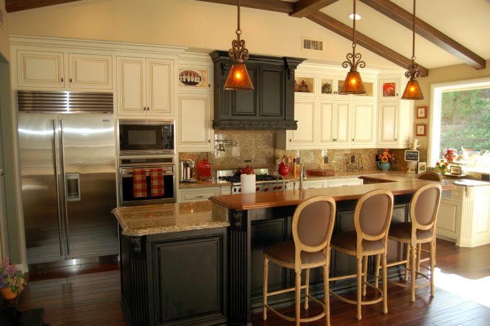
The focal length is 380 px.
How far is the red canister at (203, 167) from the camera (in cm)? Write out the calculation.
Edges: (204, 158), (204, 180)
Actual size: about 30.0 cm
Apparent size = 180 - 158 = 22 px
Depth = focal length * actual size / apparent size = 380 * 30.0 / 22 = 518.2 cm
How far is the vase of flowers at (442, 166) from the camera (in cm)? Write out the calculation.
Edges: (443, 158), (443, 174)
Actual size: about 24.7 cm
Apparent size = 174 - 158 = 16 px
Depth = focal length * actual size / apparent size = 380 * 24.7 / 16 = 586.6 cm
